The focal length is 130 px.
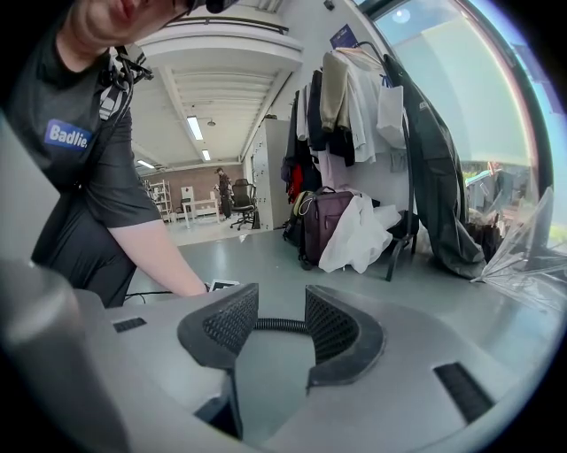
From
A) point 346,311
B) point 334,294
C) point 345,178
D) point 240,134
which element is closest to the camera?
point 346,311

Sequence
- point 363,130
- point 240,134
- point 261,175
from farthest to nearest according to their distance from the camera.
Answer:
point 240,134
point 261,175
point 363,130

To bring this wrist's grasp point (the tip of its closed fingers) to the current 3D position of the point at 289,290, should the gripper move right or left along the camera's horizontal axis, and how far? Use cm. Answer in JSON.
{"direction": "right", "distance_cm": 4.6}

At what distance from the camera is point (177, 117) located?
7.405 ft

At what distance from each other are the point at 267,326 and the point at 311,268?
40.4cm

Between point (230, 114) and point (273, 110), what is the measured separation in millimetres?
1284

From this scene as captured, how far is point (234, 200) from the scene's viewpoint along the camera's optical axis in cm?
321.1

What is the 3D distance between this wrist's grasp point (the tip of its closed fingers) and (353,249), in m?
0.562

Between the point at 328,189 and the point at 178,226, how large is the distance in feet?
15.471

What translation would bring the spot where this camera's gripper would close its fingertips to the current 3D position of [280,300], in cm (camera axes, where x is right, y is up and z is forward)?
(0.7, -26.4, 38.2)

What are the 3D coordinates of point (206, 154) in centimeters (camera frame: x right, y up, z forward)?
(-274.7, 251.2, 433.6)

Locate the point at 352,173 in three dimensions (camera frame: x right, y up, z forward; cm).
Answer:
(64.9, 43.1, 108.7)

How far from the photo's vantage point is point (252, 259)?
861mm

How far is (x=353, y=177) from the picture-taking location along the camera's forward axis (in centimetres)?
107.9

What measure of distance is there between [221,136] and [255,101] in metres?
2.005

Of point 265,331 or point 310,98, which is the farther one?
point 310,98

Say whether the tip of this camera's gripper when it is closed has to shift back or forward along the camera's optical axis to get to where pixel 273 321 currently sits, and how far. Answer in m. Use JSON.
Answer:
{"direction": "forward", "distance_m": 0.266}

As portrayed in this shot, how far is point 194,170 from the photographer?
460.1cm

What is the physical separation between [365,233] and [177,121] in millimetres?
4391

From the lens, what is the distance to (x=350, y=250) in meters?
0.557

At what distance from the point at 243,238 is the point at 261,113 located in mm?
3110

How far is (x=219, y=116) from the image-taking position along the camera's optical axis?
273.0cm

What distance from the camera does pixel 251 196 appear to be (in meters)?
3.372

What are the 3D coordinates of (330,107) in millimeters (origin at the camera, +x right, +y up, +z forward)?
(272, 614, 564)

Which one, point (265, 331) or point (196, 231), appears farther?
point (196, 231)

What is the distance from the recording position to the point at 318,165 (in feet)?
4.365

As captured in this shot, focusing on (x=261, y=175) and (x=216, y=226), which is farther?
(x=216, y=226)
